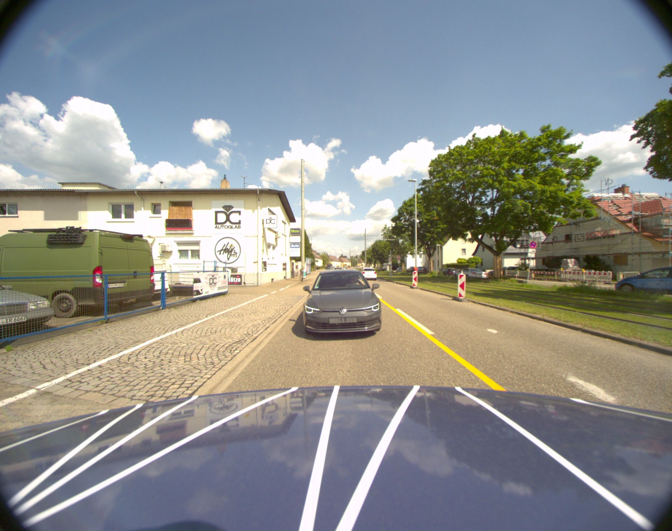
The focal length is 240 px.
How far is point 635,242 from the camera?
23.2 metres

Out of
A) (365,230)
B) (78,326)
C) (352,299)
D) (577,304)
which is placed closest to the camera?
(352,299)

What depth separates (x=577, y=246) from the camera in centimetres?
2788

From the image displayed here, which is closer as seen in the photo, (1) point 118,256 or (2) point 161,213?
(1) point 118,256

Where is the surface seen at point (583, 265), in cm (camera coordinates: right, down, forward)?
(2928, -35, 2801)

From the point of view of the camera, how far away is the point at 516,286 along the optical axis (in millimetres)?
17880

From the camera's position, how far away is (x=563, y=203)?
58.5 ft

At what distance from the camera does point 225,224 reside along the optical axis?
701 inches

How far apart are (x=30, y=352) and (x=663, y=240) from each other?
39.7 meters

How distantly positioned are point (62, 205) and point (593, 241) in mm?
50118

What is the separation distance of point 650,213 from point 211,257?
41.0 m

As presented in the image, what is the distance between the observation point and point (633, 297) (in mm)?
10971

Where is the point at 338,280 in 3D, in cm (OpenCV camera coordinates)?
(4, 33, 631)

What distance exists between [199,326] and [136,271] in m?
3.63

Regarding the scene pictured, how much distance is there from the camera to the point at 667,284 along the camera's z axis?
11.0 m

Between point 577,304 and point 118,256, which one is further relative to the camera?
point 577,304

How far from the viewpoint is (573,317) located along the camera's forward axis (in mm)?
7606

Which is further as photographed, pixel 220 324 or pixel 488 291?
pixel 488 291

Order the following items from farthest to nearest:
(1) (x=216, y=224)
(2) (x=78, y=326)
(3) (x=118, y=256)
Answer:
(1) (x=216, y=224)
(3) (x=118, y=256)
(2) (x=78, y=326)

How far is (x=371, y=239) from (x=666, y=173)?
43200mm

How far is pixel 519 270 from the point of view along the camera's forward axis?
32.4m

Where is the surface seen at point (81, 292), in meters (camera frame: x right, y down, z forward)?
(-7.09, 0.68, 6.55)

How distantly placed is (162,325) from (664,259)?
127 feet
